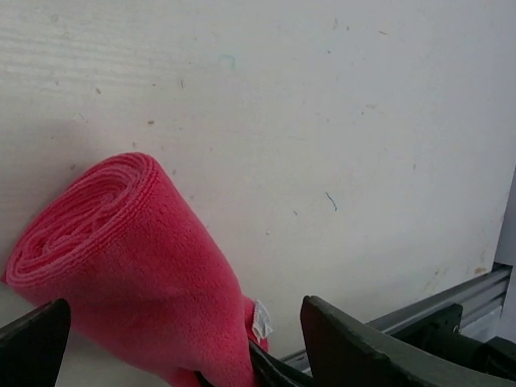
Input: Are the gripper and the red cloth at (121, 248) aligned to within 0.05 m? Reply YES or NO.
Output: YES
